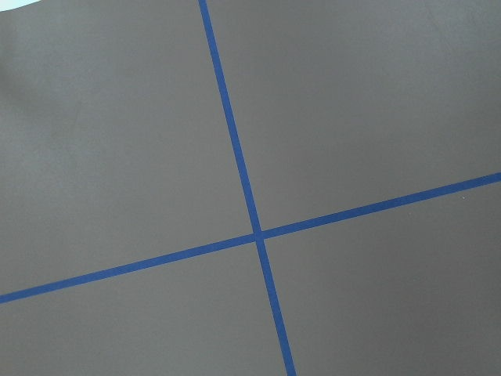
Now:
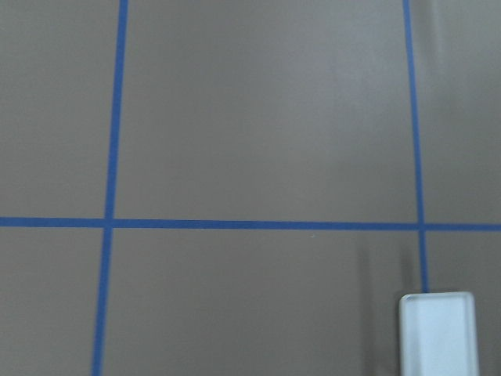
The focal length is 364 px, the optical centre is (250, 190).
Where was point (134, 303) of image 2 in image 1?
[302, 303]
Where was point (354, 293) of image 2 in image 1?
out of view
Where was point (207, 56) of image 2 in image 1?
[299, 56]
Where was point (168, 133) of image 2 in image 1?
[286, 141]
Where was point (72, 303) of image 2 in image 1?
[250, 313]
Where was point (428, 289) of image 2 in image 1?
out of view
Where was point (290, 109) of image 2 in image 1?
[397, 76]
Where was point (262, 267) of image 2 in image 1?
[415, 243]
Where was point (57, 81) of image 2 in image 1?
[181, 127]
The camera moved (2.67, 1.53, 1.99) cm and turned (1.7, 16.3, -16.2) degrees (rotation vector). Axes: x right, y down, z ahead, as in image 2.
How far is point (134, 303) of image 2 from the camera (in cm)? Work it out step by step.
In image 1: (302, 303)
Lens distortion: small
Corrected for the turn = (302, 303) rotated by (-1.7, -16.3, 16.2) degrees = (163, 312)
Shift in x = 163 - 134 = 29 px
Pixels from centre = 163 - 250 = -87 px
Depth = (focal length * move right - pixels from centre * move ahead) / shift = (364 * 2.67 - (-87) * 1.99) / 29 = (971.88 - (-173.13)) / 29 = 1145.01 / 29 = 39.5 cm
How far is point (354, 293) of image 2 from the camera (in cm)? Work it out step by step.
In image 1: out of view, so can't triangulate
Estimated depth: about 45.7 cm
